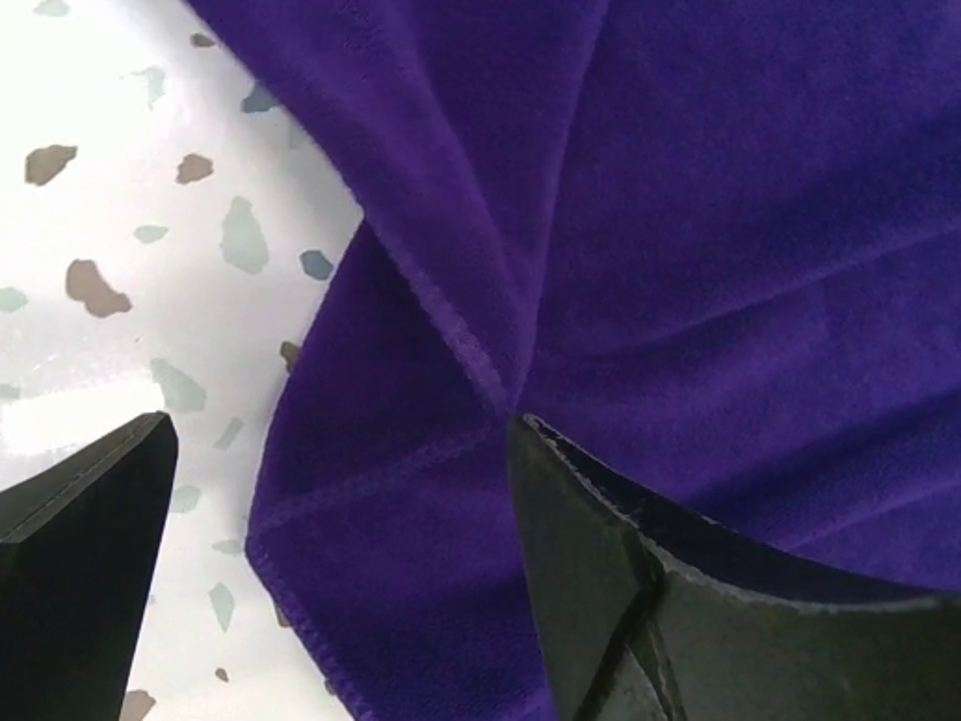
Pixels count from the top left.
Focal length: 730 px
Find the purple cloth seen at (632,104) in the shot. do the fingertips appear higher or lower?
Lower
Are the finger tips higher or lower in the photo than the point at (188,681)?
Higher
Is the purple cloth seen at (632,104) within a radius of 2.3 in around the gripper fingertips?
Nope
